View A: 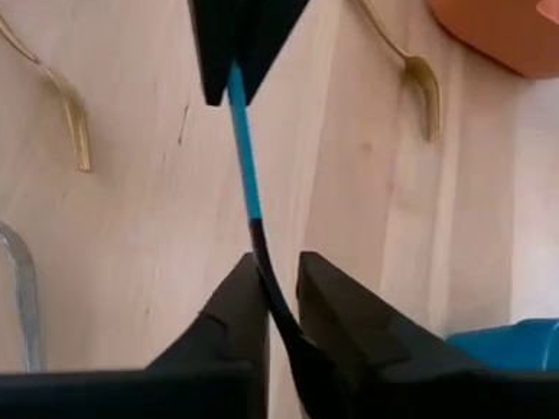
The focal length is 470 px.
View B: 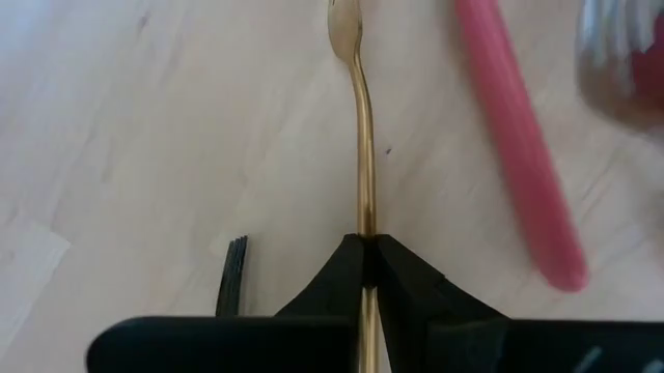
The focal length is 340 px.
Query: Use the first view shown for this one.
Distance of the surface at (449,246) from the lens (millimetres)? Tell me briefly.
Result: Close to 282 mm.
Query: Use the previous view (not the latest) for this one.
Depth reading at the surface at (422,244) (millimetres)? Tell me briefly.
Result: Estimated at 274 mm.
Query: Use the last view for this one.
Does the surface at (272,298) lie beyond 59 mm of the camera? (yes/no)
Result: Yes
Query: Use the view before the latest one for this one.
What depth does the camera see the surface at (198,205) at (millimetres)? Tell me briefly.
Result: The depth is 220 mm.
